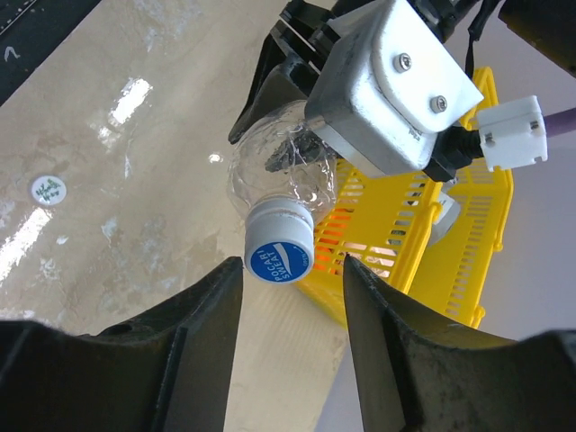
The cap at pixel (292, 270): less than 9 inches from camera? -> Yes
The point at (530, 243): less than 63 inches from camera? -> Yes
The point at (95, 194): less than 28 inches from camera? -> Yes
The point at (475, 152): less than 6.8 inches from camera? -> Yes
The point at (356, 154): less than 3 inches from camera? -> No
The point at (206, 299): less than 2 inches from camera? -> No
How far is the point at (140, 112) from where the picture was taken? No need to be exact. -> Somewhere near 16 inches.
